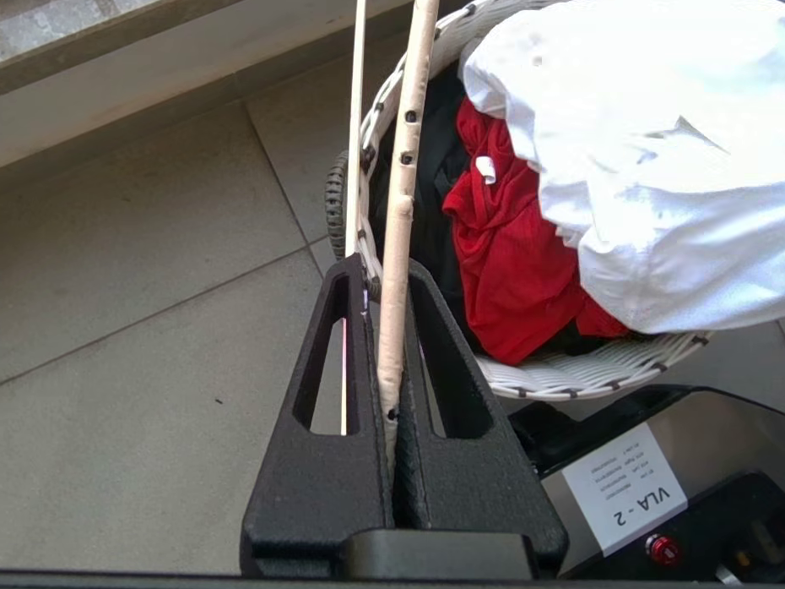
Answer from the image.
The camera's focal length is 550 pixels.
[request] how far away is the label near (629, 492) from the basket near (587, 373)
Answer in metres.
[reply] ~0.146 metres
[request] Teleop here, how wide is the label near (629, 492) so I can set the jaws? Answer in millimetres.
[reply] ~98 millimetres
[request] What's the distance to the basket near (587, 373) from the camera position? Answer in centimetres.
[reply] ~49.0 centimetres
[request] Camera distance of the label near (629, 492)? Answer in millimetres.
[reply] ~536 millimetres
